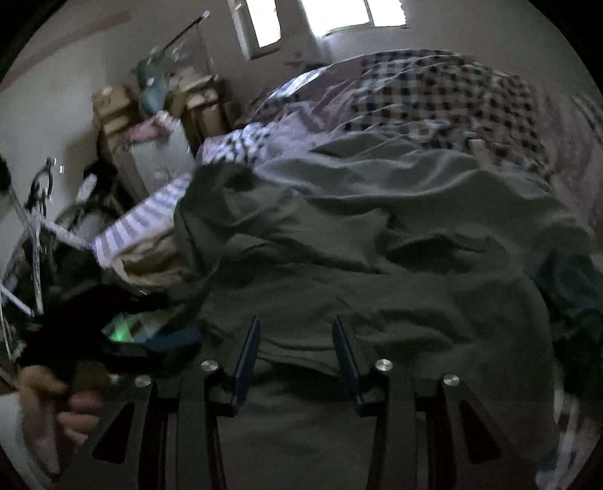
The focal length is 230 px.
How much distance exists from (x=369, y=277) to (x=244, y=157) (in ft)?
1.661

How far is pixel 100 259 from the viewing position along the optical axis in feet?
1.489

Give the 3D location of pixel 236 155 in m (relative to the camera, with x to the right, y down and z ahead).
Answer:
(-0.172, -0.301, 0.599)

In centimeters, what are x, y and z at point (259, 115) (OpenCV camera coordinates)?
(-14.5, -55.6, 75.7)

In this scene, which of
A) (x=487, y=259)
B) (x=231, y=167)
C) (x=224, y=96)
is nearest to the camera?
(x=487, y=259)

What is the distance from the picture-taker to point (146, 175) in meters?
1.011

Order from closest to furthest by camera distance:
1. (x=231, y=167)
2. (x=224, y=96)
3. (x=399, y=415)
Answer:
(x=399, y=415)
(x=231, y=167)
(x=224, y=96)

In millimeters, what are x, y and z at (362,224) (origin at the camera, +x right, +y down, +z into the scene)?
(85, -47, 294)

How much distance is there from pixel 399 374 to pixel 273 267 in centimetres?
20.0

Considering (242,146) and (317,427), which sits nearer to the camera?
(317,427)

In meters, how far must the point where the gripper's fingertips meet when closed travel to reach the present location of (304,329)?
0.092

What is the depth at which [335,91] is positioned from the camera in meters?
0.549

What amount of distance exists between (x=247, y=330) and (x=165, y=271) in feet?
0.725

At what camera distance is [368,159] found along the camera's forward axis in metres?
0.395

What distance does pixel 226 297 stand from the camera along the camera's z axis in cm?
23.8

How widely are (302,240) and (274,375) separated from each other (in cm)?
14.9

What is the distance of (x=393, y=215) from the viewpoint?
0.305m

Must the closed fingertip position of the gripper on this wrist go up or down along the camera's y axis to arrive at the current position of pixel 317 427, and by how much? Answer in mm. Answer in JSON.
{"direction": "down", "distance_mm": 93}

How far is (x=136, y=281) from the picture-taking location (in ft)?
0.840

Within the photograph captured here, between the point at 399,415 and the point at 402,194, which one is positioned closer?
the point at 399,415

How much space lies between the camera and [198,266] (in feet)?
0.861

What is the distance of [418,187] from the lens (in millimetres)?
313

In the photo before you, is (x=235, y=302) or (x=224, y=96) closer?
(x=235, y=302)

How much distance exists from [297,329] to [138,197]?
1.356m

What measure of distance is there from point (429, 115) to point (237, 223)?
21.42 inches

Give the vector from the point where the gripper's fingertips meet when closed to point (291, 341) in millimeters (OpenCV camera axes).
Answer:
(-6, 39, 81)

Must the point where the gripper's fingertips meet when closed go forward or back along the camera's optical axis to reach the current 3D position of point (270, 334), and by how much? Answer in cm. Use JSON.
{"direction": "forward", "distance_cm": 8.9}
